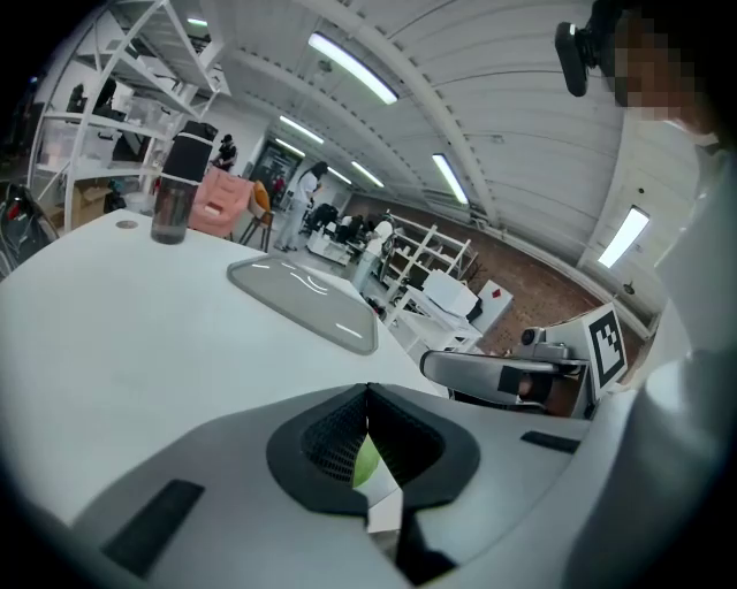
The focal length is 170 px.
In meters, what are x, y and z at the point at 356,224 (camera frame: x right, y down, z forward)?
(-0.341, -2.152, 5.080)

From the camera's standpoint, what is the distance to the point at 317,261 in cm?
329.6

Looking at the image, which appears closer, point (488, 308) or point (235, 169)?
point (488, 308)

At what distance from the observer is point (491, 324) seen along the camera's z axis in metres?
2.590

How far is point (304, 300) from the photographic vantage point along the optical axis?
388mm

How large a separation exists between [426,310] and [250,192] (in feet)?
7.701

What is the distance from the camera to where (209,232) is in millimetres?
1397

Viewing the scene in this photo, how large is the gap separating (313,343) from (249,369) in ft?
0.400

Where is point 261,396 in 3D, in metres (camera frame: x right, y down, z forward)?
(-0.119, 0.114, 0.163)

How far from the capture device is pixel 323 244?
3548 mm

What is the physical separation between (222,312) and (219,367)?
10.3 centimetres

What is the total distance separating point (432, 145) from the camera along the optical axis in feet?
7.801

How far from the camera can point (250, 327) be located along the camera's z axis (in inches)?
9.31

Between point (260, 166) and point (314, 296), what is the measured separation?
22.526ft

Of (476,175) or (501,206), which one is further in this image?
(501,206)

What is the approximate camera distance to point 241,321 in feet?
0.768

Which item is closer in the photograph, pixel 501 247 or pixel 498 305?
pixel 498 305

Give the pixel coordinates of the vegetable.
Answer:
[365,464]
